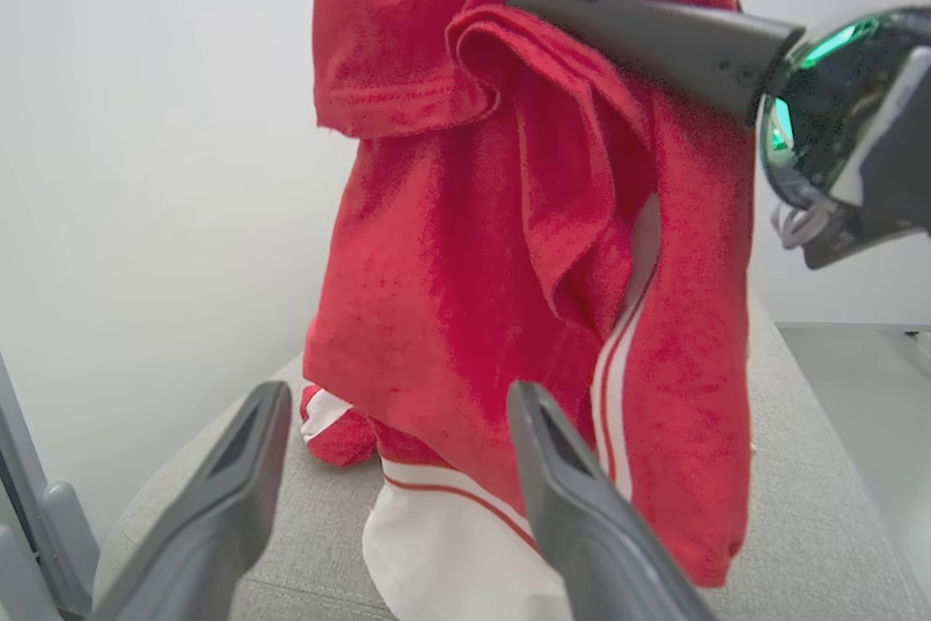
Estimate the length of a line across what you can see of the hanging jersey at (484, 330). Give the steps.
True size: about 15.7 cm
Endpoints: (309, 329), (746, 333)
Apparent size = sqrt((746 - 309)^2 + (333 - 329)^2) = 437 px
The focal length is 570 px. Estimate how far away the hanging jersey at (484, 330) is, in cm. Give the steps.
Depth = focal length * true size / apparent size = 570 * 15.7 / 437 = 20.5 cm
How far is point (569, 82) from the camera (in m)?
0.151
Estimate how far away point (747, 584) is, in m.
0.297
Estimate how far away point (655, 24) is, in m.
0.145
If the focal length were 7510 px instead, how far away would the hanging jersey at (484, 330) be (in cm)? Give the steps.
Depth = focal length * true size / apparent size = 7510 * 15.7 / 437 = 269.8 cm
